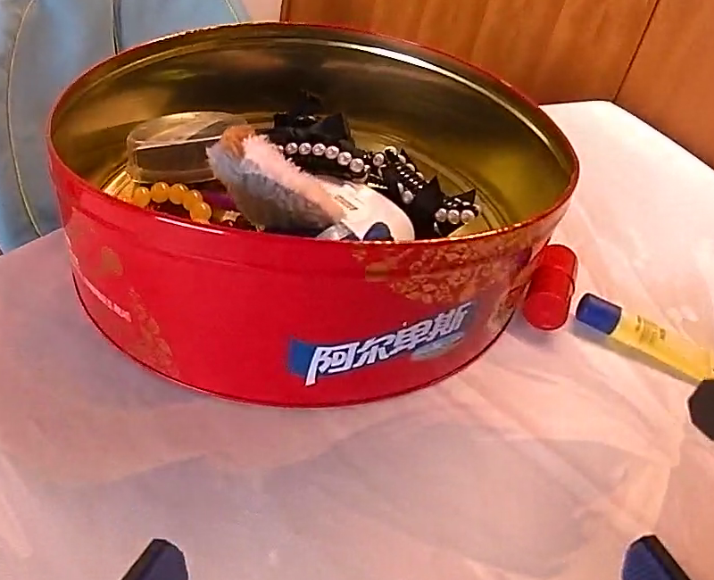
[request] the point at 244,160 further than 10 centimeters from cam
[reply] yes
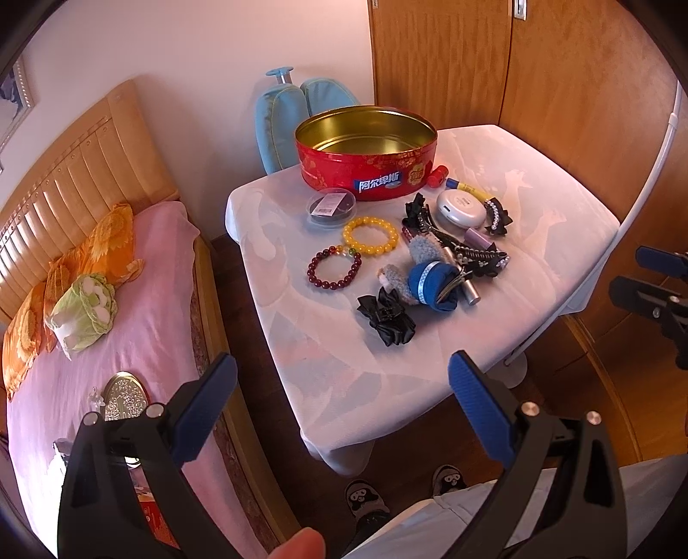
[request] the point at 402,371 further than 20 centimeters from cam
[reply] yes
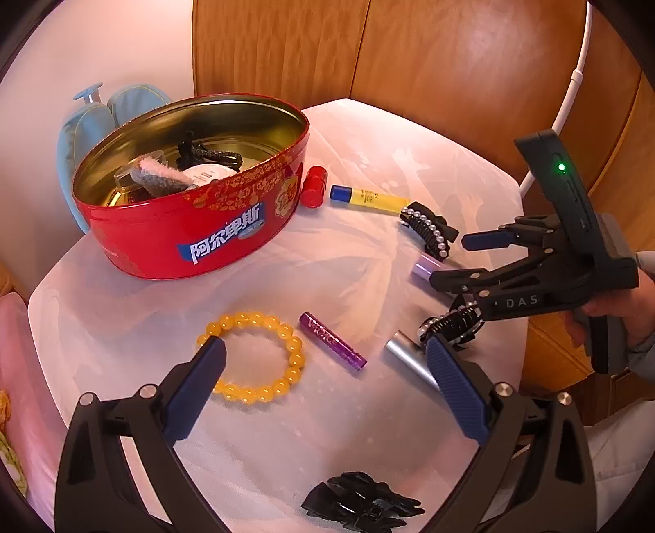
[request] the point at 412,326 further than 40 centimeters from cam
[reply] no
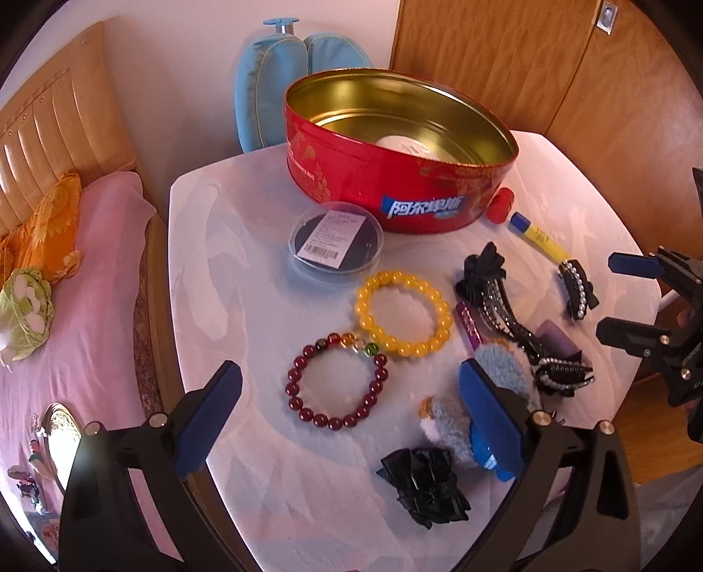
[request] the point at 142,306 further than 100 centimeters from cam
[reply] no
